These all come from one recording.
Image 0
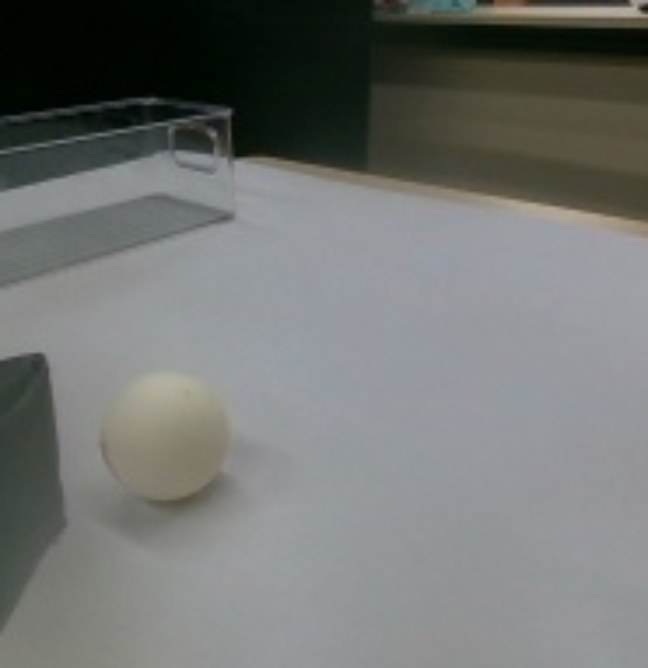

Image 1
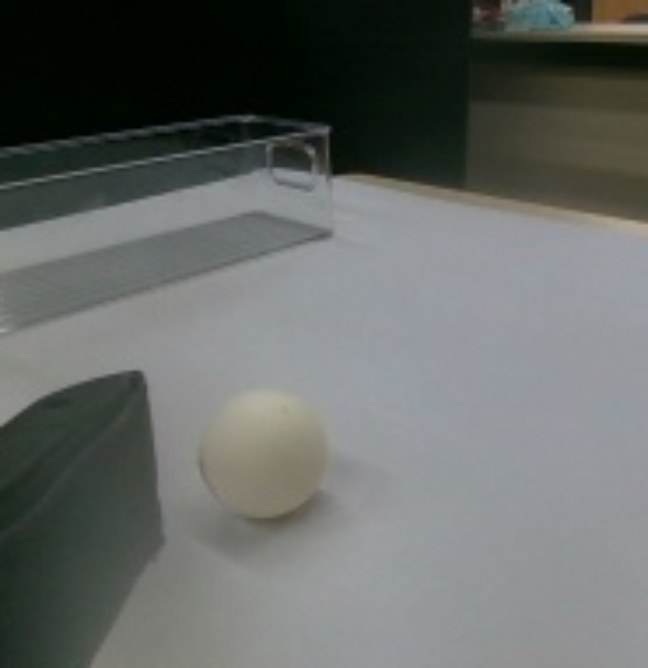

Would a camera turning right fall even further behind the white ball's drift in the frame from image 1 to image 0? yes
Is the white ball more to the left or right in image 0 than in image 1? left
